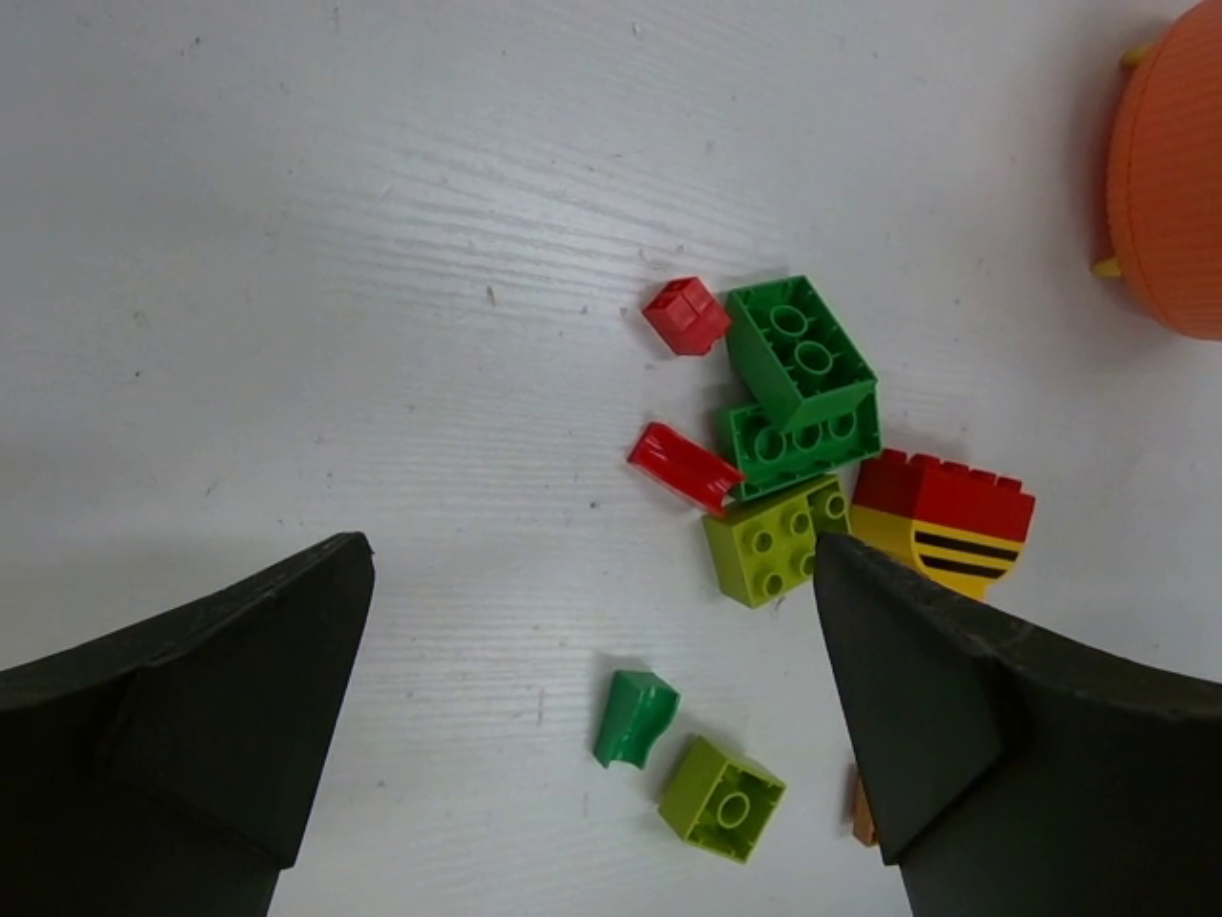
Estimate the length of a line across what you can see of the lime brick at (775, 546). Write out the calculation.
Physical span: about 4.9 cm
Edges: (714, 568), (844, 523)
Span in the image = sqrt((844 - 714)^2 + (568 - 523)^2) = 138 px
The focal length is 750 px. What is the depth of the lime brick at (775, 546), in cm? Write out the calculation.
Depth = focal length * physical span / span in the image = 750 * 4.9 / 138 = 26.6 cm
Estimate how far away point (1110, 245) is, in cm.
33.7
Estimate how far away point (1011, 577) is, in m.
0.34
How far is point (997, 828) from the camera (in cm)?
8.0
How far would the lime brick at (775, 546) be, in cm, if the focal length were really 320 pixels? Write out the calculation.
Depth = focal length * physical span / span in the image = 320 * 4.9 / 138 = 11.4 cm
